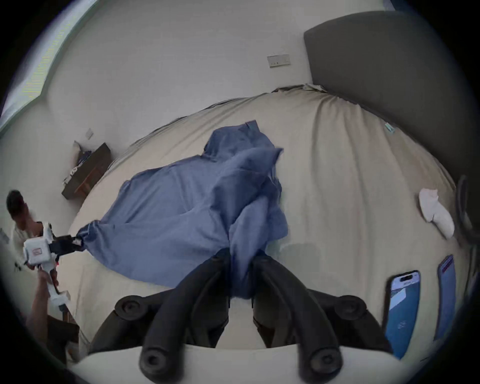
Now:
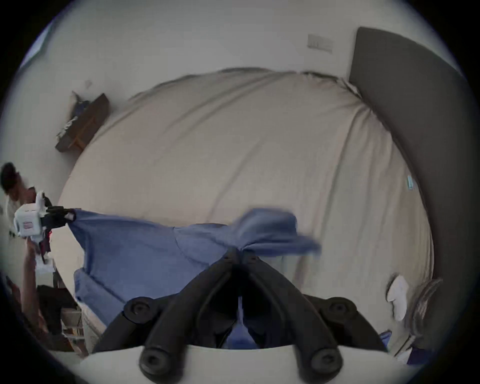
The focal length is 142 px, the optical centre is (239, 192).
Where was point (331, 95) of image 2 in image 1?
[299, 97]
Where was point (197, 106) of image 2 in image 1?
[189, 134]
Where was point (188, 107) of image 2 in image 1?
[182, 137]
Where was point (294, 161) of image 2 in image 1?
[275, 141]
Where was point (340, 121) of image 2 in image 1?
[309, 110]
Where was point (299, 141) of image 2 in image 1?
[276, 130]
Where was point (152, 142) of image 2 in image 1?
[155, 165]
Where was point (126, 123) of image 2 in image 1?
[129, 162]
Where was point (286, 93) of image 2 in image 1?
[260, 107]
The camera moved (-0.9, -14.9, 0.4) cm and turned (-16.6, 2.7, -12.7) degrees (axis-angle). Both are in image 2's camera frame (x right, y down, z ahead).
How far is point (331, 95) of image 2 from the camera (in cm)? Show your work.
Same point in image 1: (299, 97)
Lens distortion: too large to triangulate
Depth by eye ≈ 51.0 cm
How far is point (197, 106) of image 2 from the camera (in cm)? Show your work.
Same point in image 1: (189, 134)
Lens distortion: too large to triangulate
Depth by eye ≈ 52.2 cm
